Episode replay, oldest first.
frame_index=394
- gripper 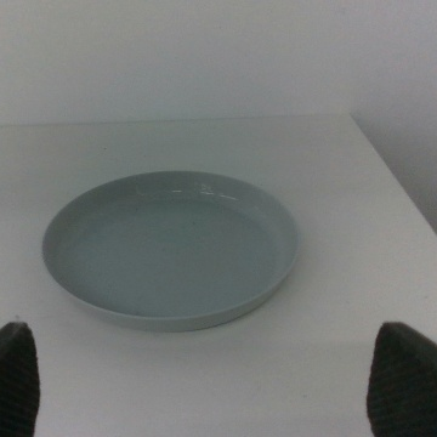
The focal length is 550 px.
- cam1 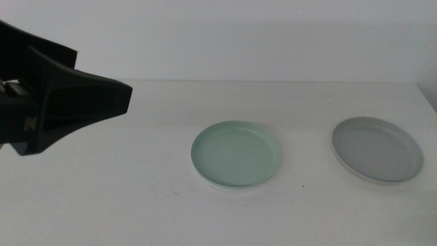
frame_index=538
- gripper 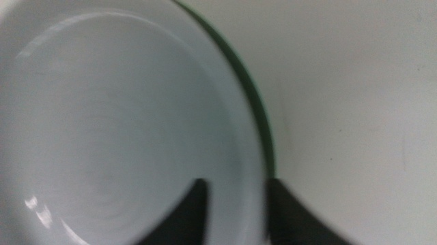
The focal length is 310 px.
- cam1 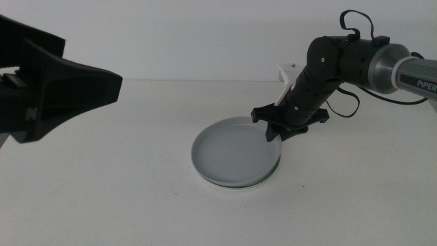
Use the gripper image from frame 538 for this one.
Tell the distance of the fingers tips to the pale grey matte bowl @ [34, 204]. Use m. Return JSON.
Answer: {"estimate_m": 0.140}
